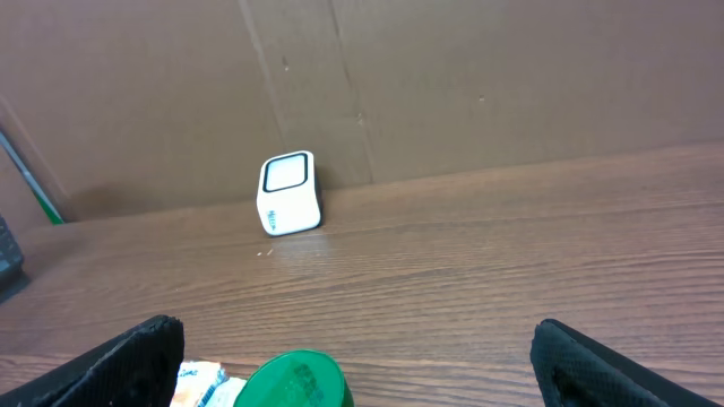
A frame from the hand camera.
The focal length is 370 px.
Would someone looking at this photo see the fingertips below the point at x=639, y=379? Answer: no
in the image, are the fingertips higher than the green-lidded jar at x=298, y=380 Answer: yes
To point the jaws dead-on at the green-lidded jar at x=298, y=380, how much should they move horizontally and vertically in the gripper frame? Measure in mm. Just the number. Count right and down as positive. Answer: -34, 102
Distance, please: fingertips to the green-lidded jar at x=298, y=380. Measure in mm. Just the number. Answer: 128
